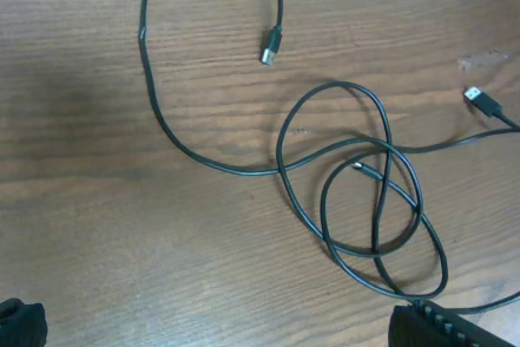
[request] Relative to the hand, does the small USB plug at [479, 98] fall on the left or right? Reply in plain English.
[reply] Hmm, right.
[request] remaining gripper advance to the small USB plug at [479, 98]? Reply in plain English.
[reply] Around 13.5 inches to go.
